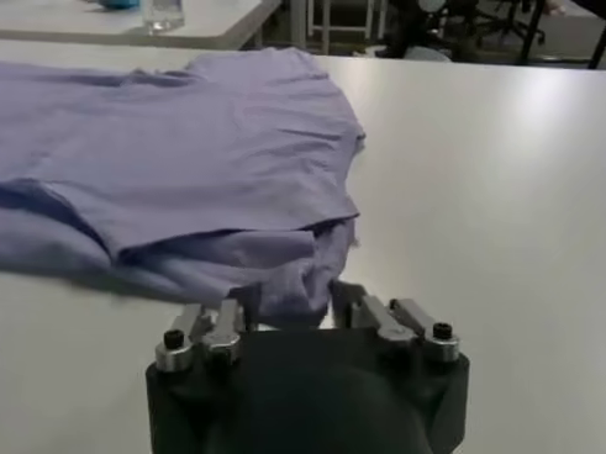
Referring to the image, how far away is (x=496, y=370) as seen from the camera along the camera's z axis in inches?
7.73

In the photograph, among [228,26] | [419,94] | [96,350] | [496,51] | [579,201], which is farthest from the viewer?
[496,51]

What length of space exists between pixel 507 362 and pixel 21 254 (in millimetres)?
290

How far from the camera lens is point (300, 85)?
0.470m

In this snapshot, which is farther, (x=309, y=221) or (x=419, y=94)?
(x=419, y=94)

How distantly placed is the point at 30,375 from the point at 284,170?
0.210 metres

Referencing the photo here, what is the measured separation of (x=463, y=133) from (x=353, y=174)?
0.433 ft

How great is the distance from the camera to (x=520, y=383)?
0.627 ft

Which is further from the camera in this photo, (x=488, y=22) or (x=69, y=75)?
(x=488, y=22)

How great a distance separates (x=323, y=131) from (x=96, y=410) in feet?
0.919

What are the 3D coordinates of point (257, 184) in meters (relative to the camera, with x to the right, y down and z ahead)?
(-0.034, -0.032, 0.307)

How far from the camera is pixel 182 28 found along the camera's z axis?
682 millimetres

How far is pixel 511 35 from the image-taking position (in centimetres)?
337.9

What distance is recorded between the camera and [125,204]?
29.2 centimetres

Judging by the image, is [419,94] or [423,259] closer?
[423,259]

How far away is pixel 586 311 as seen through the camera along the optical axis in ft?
0.730

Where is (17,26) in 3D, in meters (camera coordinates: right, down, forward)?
(-0.485, -0.341, 0.702)

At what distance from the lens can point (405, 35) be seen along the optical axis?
2134 mm

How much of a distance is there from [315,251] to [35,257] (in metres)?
0.176

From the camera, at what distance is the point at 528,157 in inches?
13.89

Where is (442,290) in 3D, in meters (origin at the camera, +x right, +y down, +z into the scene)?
(0.081, 0.037, 0.236)

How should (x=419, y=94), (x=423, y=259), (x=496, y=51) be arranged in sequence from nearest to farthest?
(x=423, y=259) < (x=419, y=94) < (x=496, y=51)

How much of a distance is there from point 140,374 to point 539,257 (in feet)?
0.795
